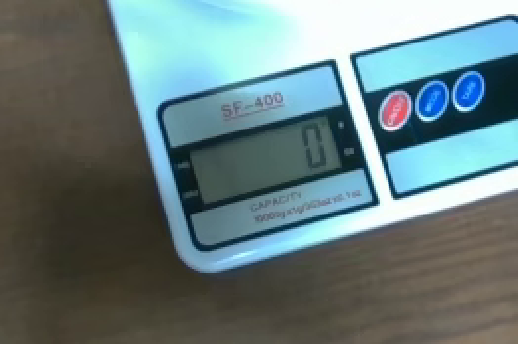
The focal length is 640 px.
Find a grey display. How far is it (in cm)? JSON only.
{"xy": [287, 155], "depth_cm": 22.7}
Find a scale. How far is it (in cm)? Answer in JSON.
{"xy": [348, 97], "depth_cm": 23.1}
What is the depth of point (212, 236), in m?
0.223
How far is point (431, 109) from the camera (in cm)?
23.1
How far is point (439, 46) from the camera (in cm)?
23.4
